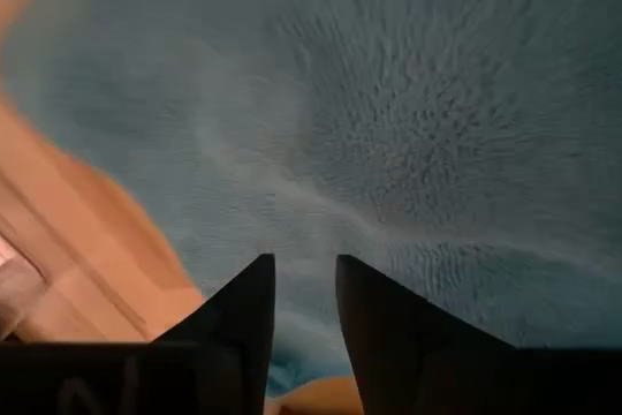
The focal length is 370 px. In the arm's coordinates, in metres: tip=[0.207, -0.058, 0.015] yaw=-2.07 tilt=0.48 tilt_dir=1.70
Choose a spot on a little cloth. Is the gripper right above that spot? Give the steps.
Little cloth: at (303, 235)
Going straight down, the gripper lands at: (338, 222)
Error right in the picture ≈ -0.013 m
Error up in the picture ≈ -0.010 m
Picture right, in the arm's axes = (cos(yaw), sin(yaw)) = (cos(-2.07), sin(-2.07)) = (-0.479, -0.878)
Picture up, in the arm's axes = (-sin(yaw), cos(yaw)) = (0.878, -0.479)
Move = error right * picture right + error up * picture up = -0.013 * (-0.479, -0.878) + (-0.010) * (0.878, -0.479) = (-0.003, 0.016) m
Target = tip + move = (0.207, -0.058) + (-0.003, 0.016) = (0.204, -0.042) m
Length of the move = sqrt((-0.003)^2 + 0.016^2) = 0.016 m
Lined up (within 0.02 m)? 0.016 < 0.02, so yes
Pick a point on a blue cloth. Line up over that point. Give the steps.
Blue cloth: at (303, 271)
Going straight down, the gripper lands at: (338, 222)
Error right in the picture ≈ -0.013 m
Error up in the picture ≈ -0.031 m
Picture right, in the arm's axes = (cos(yaw), sin(yaw)) = (cos(-2.07), sin(-2.07)) = (-0.479, -0.878)
Picture up, in the arm's axes = (-sin(yaw), cos(yaw)) = (0.878, -0.479)
Move = error right * picture right + error up * picture up = -0.013 * (-0.479, -0.878) + (-0.031) * (0.878, -0.479) = (-0.021, 0.026) m
Target = tip + move = (0.207, -0.058) + (-0.021, 0.026) = (0.186, -0.032) m
Length of the move = sqrt((-0.021)^2 + 0.026^2) = 0.033 m
Lined up already (within 0.02 m)? 0.033 >= 0.02, so no
